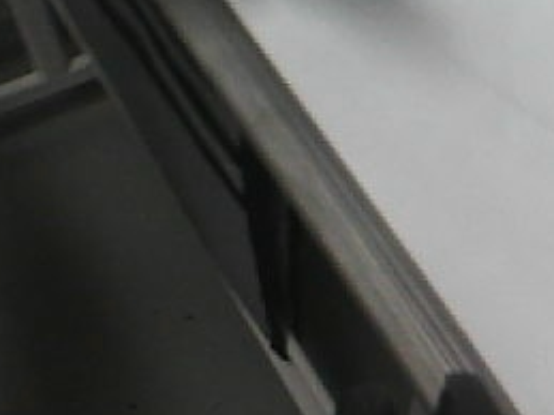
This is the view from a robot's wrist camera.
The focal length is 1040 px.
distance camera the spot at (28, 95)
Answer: It's roughly 136.1 cm from the lens.
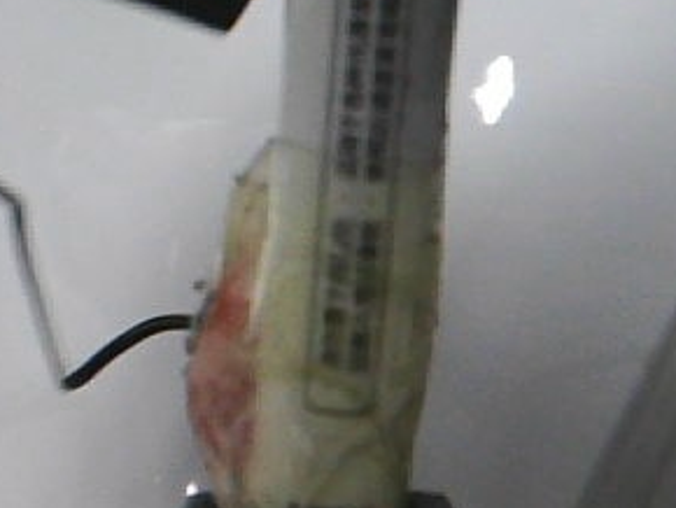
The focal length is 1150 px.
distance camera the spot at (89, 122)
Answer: It's roughly 20.8 cm from the lens.
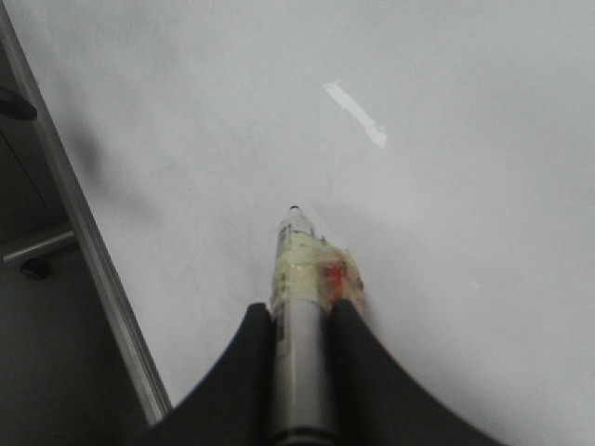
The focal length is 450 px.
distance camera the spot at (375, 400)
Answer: It's roughly 7.1 cm from the lens.
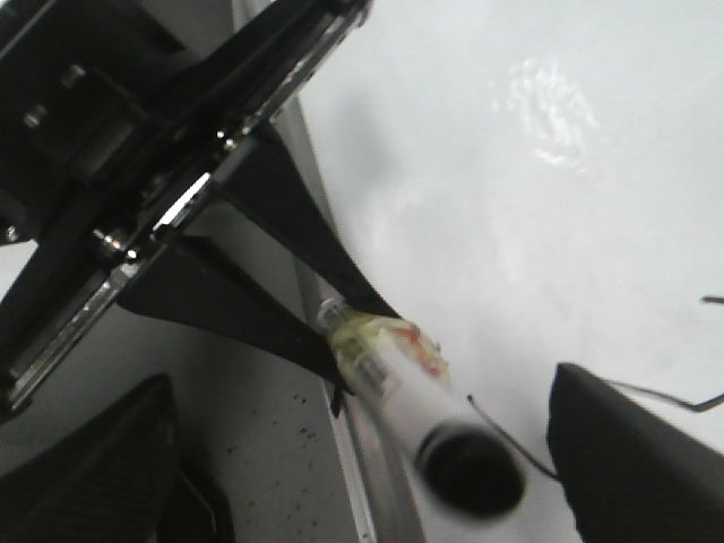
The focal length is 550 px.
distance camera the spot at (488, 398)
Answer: It's roughly 22.2 cm from the lens.
